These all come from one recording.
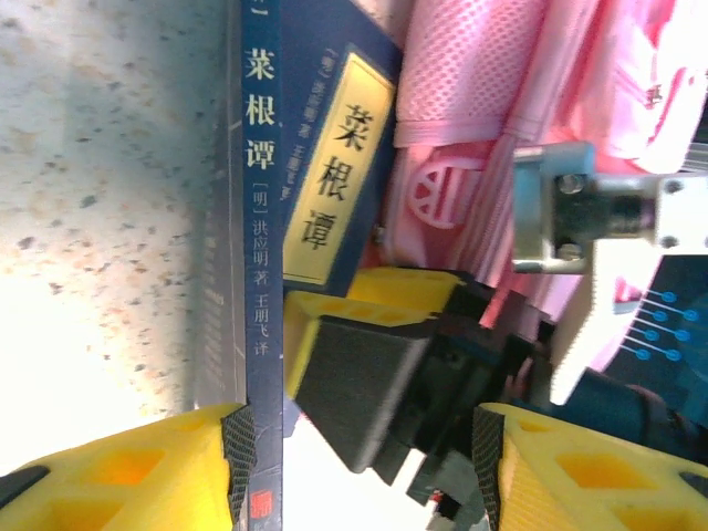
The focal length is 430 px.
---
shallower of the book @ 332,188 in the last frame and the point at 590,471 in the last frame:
The point at 590,471 in the last frame
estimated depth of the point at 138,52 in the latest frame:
12cm
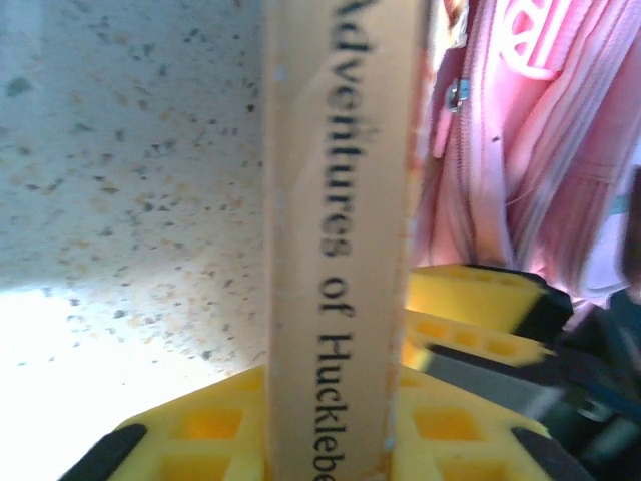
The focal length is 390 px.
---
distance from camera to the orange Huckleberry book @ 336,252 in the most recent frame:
5cm
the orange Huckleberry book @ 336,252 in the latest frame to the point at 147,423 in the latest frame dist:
4cm
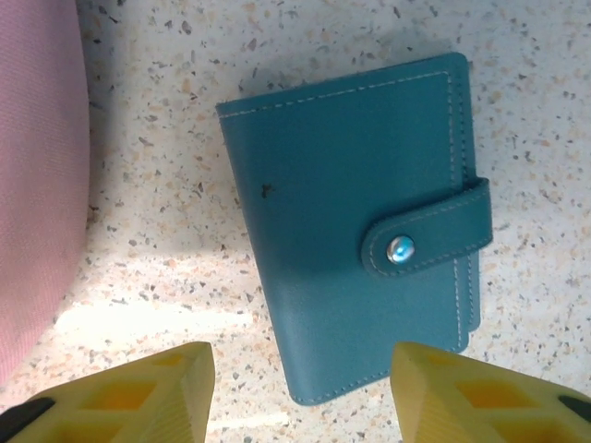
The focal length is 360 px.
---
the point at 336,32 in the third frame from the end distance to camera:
15cm
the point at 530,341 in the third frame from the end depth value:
14cm
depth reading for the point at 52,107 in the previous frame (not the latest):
8cm
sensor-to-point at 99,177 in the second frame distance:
9cm
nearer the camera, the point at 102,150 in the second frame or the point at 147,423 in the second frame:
The point at 147,423 in the second frame
